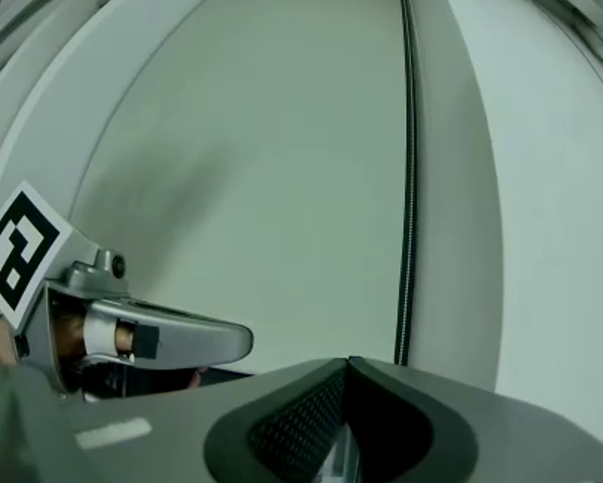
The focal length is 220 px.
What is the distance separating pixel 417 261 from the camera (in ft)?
1.25

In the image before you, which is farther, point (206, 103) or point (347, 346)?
point (206, 103)

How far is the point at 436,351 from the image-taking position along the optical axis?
26.4 cm

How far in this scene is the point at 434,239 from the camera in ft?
1.08

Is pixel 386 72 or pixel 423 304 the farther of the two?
pixel 386 72

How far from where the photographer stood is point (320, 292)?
0.36 meters

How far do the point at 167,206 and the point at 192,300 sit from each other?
0.587 feet

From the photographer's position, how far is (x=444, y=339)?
25.3 centimetres

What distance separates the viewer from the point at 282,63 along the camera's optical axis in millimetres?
477

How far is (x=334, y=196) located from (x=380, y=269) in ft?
0.50

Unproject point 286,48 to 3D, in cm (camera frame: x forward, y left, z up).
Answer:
(49.2, 6.1, 49.1)

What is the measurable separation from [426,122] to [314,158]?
0.833 feet

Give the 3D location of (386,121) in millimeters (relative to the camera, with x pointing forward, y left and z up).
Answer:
(423, -169, 258)

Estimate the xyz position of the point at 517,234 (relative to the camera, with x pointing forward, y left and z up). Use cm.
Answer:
(16.4, -21.6, 1.0)

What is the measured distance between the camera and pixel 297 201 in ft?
1.29

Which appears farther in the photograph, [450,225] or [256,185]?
[256,185]

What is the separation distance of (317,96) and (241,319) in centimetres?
46.3

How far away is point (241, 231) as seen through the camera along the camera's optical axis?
0.39m

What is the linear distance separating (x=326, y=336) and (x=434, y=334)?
0.553 ft

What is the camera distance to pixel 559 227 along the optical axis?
0.526 ft

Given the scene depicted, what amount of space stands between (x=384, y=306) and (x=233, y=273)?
0.26m
